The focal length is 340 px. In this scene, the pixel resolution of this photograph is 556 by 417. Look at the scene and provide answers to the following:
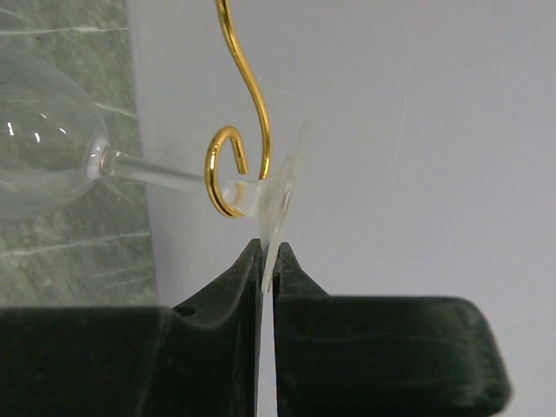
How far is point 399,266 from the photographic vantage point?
309 millimetres

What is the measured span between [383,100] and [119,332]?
0.278m

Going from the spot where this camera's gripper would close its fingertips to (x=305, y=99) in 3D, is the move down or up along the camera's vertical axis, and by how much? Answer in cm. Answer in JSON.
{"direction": "up", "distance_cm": 11.2}

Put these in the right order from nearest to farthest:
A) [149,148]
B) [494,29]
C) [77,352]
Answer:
[77,352] < [494,29] < [149,148]

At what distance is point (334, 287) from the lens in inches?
13.65

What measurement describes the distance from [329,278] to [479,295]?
0.134m

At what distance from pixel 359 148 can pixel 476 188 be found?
0.319 feet

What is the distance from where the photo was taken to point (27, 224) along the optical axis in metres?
0.310

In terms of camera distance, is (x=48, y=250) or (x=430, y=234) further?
(x=48, y=250)

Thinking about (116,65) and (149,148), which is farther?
(149,148)

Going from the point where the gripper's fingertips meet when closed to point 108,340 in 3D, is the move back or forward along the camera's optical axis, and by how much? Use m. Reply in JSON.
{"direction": "back", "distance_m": 0.117}

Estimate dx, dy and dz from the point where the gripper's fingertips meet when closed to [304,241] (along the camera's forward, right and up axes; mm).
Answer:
(198, 23, -20)

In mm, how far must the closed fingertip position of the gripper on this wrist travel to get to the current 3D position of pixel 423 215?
182

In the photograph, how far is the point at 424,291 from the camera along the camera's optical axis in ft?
0.999

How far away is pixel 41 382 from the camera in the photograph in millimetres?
30

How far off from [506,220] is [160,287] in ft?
1.388

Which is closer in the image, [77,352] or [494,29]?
[77,352]

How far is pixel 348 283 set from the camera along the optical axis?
13.29 inches

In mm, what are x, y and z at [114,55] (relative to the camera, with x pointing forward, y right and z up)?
(355, -179, 158)

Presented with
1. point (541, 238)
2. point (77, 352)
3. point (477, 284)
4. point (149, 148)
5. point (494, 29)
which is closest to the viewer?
point (77, 352)

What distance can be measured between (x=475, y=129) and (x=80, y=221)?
37.9cm

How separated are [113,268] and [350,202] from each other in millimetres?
293

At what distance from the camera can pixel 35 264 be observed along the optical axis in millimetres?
324

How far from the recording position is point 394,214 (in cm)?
29.7

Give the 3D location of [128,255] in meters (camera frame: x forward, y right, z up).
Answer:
(0.423, -0.195, -0.062)

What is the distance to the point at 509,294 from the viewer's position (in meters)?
0.272

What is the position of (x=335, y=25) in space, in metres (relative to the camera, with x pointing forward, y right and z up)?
(0.274, 0.041, 0.146)
